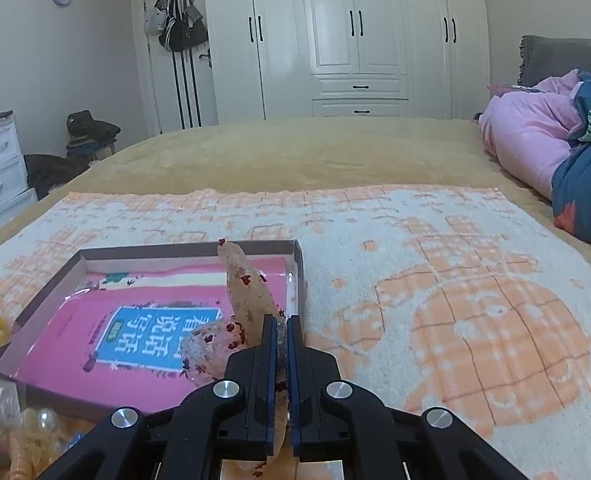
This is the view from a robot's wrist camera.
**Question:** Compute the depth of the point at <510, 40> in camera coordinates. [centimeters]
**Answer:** 171 centimeters.

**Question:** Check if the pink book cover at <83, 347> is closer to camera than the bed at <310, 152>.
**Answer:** Yes.

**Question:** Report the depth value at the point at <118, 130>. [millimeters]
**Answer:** 2123 millimeters.

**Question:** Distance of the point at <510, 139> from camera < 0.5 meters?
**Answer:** No.

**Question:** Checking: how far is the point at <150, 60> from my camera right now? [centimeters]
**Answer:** 276 centimeters.

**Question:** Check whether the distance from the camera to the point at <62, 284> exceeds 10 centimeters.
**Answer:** Yes.

